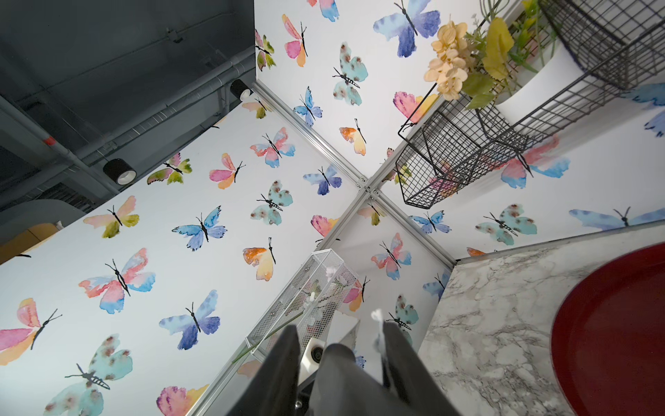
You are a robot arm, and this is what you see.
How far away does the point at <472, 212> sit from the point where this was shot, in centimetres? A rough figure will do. 66 centimetres.
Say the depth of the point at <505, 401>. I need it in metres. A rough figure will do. 0.40 metres.
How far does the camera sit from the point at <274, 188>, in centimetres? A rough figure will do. 78 centimetres.
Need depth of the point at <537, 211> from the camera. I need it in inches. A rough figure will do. 21 inches.
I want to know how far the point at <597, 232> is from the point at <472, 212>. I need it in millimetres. 237 millimetres.
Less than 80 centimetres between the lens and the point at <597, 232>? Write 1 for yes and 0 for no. 1
